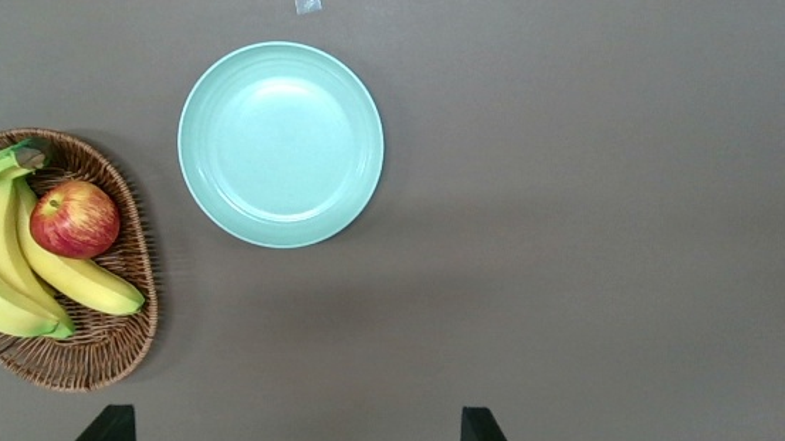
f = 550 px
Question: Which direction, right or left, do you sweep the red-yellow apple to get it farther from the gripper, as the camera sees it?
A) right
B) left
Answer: B

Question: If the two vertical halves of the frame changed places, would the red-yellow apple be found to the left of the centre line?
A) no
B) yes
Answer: A

